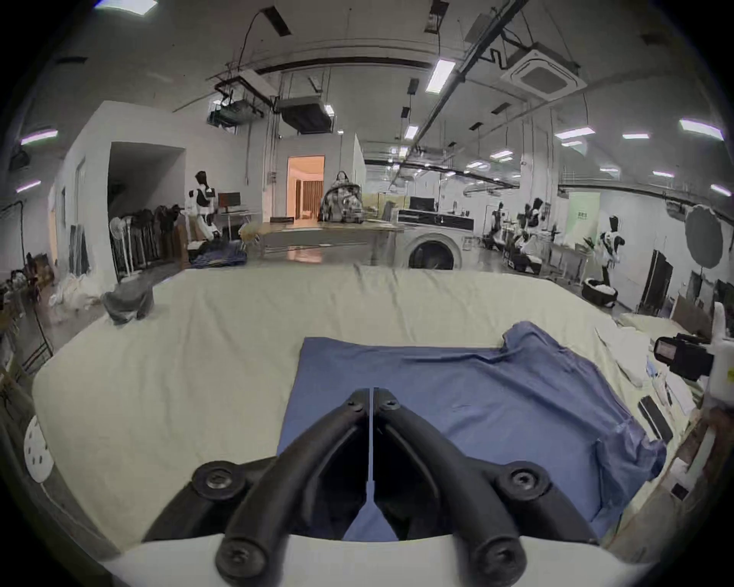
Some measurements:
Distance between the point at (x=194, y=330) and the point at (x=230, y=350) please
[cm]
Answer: 13.7 centimetres
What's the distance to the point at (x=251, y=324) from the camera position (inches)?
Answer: 18.0 inches
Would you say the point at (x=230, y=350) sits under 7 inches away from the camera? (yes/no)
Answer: No
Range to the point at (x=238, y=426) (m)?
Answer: 0.228 metres
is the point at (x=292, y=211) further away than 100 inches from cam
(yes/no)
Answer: Yes
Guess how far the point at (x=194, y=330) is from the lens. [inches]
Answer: 15.5 inches
